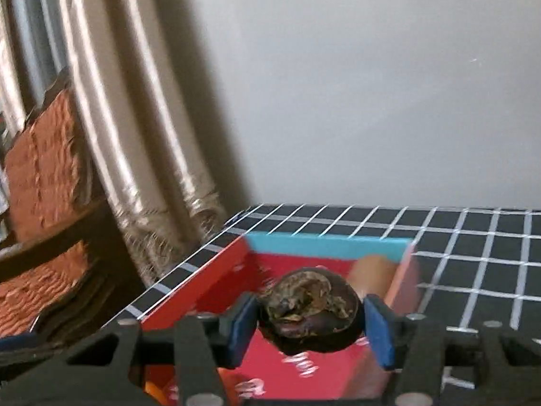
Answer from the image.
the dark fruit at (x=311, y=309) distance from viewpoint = 12.1 cm
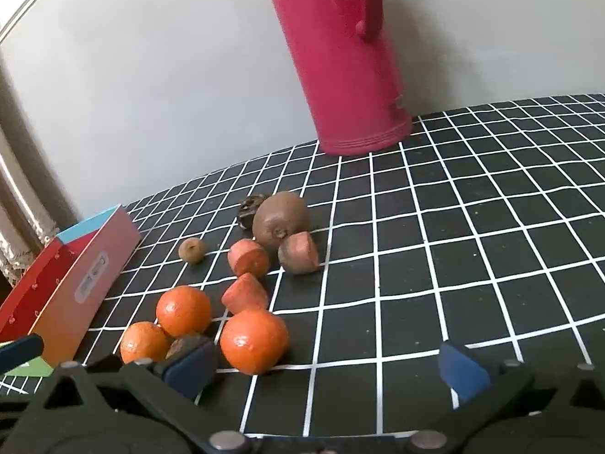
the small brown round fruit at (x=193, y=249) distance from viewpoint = 31.8 cm
